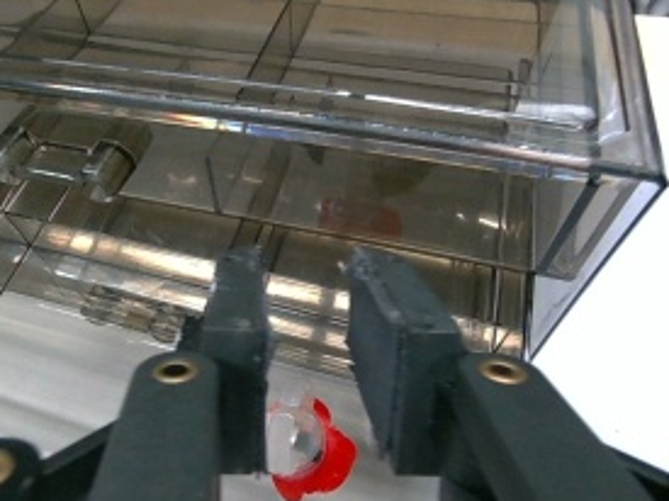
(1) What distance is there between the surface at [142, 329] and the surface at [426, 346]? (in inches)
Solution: Close to 5.5 inches.
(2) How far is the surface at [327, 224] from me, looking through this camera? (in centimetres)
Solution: Somewhere near 10.5 centimetres.
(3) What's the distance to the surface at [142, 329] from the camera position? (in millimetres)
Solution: Roughly 186 millimetres.
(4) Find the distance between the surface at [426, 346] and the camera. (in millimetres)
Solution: The surface at [426, 346] sits about 76 millimetres away.
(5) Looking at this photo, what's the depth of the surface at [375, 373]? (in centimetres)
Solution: The surface at [375, 373] sits about 8.5 centimetres away.
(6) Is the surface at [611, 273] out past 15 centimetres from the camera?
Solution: yes
